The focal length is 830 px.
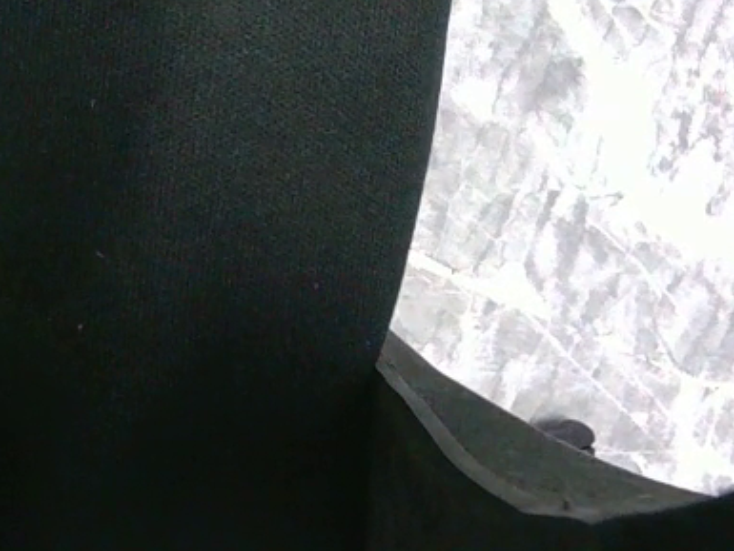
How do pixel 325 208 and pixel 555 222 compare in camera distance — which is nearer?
pixel 325 208

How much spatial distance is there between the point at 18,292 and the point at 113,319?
13 millimetres

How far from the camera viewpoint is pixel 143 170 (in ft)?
0.328

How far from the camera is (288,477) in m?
0.120

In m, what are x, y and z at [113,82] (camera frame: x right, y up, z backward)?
(-0.031, 0.023, -0.096)

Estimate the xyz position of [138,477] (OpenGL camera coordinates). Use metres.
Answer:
(-0.032, -0.028, -0.114)

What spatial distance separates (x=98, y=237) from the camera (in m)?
0.102

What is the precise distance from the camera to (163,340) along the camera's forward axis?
108 millimetres

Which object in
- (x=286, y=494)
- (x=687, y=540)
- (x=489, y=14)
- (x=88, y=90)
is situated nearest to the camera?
(x=687, y=540)

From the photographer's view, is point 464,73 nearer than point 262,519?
No

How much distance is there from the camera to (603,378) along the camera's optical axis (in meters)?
0.233

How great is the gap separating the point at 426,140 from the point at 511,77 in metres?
0.081

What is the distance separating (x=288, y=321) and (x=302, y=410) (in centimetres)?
1.4

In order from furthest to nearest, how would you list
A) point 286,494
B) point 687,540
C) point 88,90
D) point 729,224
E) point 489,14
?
1. point 729,224
2. point 489,14
3. point 286,494
4. point 88,90
5. point 687,540

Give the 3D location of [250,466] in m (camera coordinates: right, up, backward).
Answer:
(-0.017, -0.027, -0.117)

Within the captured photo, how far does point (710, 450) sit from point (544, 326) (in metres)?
0.081

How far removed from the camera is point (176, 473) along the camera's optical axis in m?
0.115

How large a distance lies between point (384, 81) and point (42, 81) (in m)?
0.043

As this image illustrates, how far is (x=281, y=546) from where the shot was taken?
0.123 metres

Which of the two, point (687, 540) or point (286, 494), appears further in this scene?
point (286, 494)

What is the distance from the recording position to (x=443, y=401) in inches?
4.06

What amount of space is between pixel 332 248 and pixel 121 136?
32 millimetres

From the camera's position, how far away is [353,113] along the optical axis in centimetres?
10.6
